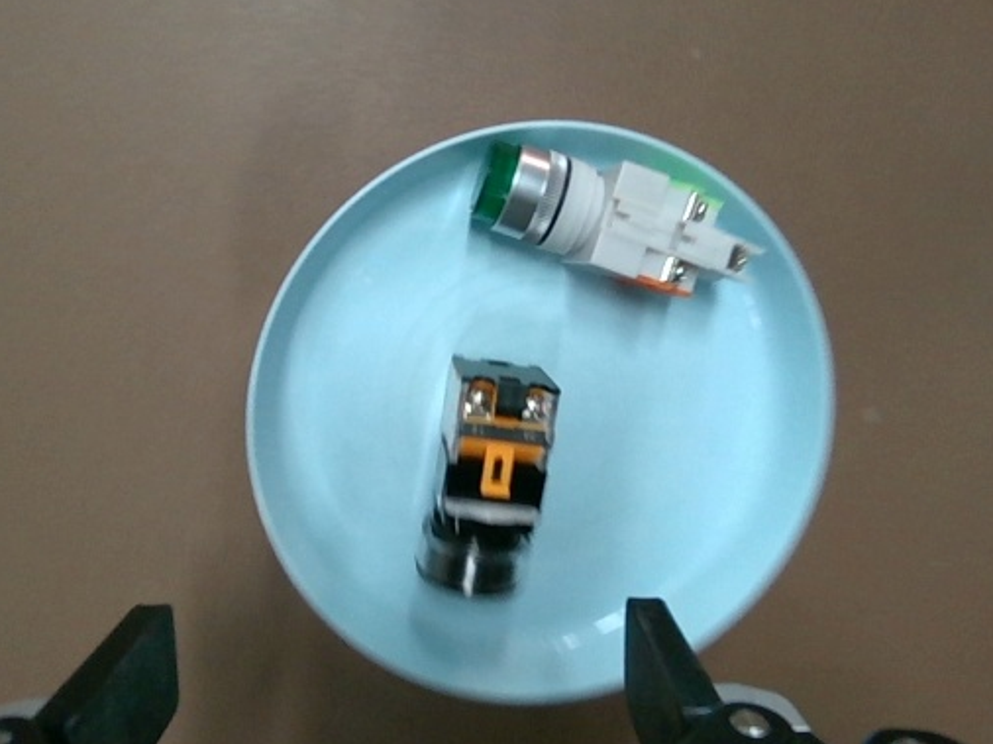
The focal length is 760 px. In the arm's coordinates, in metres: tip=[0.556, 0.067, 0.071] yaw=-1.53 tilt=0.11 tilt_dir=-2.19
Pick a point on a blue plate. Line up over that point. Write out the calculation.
Blue plate: at (693, 421)
Spot straight below the gripper: (400, 482)
Gap right in the image ≈ 0.099 m
Gap up in the image ≈ 0.016 m
Image right, in the arm's axes = (cos(yaw), sin(yaw)) = (cos(-1.53), sin(-1.53)) = (0.041, -0.999)
Image up, in the arm's axes = (-sin(yaw), cos(yaw)) = (0.999, 0.041)
Move = gap right × image right + gap up × image up = 0.099 × (0.041, -0.999) + 0.016 × (0.999, 0.041) = (0.020, -0.098) m
Target = tip + move = (0.556, 0.067) + (0.020, -0.098) = (0.576, -0.031) m
Distance to move = √(0.020² + (-0.098)²) = 0.100 m
Lined up before moving (within 0.02 m)? 0.100 ≥ 0.02, so no
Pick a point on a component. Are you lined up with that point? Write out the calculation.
Component: at (628, 222)
Spot straight below the gripper: (400, 482)
Gap right in the image ≈ 0.065 m
Gap up in the image ≈ 0.083 m
Image right, in the arm's axes = (cos(yaw), sin(yaw)) = (cos(-1.53), sin(-1.53)) = (0.041, -0.999)
Image up, in the arm's axes = (-sin(yaw), cos(yaw)) = (0.999, 0.041)
Move = gap right × image right + gap up × image up = 0.065 × (0.041, -0.999) + 0.083 × (0.999, 0.041) = (0.086, -0.062) m
Target = tip + move = (0.556, 0.067) + (0.086, -0.062) = (0.642, 0.005) m
Distance to move = √(0.086² + (-0.062)²) = 0.106 m
Lined up (within 0.02 m)? 0.106 ≥ 0.02, so no
